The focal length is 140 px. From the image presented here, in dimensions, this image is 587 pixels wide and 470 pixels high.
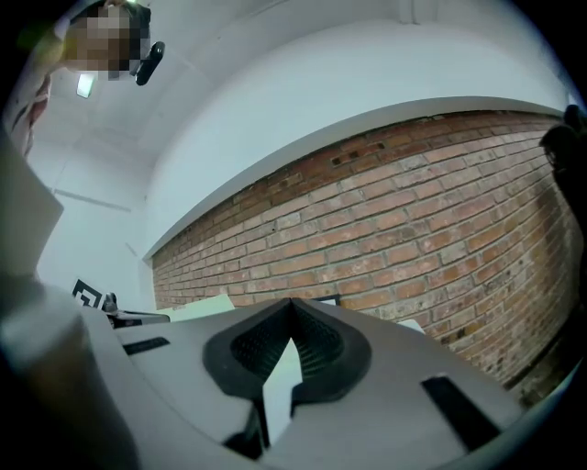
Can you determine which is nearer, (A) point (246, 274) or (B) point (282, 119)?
(B) point (282, 119)

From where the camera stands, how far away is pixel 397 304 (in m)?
0.36

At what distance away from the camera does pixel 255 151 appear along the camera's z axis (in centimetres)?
51.5

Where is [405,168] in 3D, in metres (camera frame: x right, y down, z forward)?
(0.407, -0.234, 0.400)

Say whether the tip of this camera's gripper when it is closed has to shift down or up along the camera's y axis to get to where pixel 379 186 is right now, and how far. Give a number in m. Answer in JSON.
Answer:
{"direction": "up", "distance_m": 0.216}

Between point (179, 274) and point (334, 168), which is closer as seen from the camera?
point (334, 168)

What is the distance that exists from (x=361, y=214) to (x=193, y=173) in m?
1.00

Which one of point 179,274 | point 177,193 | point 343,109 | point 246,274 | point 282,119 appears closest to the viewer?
point 343,109

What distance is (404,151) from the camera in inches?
15.96

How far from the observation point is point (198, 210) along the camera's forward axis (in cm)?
71.6

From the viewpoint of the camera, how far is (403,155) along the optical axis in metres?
0.41

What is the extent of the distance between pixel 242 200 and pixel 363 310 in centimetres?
72.7

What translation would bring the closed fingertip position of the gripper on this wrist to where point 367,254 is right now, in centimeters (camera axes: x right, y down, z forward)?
(24.9, 2.1, 32.0)

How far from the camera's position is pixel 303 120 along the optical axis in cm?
44.0

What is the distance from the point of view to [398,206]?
15.82 inches

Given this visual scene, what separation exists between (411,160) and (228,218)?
2.915ft

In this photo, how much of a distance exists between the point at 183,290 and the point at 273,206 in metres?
0.98

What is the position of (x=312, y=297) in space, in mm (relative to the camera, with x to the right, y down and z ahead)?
(65, 237, 475)

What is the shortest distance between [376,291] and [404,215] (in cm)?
26.8

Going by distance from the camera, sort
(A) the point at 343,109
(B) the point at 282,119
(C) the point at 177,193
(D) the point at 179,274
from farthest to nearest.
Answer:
(D) the point at 179,274 > (C) the point at 177,193 > (B) the point at 282,119 > (A) the point at 343,109

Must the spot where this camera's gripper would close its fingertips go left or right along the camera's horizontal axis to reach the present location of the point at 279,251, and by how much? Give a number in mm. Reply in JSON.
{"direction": "left", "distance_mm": 55}

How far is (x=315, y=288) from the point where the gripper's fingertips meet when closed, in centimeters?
41.0

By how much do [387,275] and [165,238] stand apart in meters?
1.50

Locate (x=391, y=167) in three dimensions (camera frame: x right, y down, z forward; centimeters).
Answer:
(35.7, -24.0, 42.3)

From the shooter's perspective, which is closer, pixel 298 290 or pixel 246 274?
pixel 298 290

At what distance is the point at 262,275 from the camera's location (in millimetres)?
579

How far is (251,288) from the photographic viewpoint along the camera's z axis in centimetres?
59.2
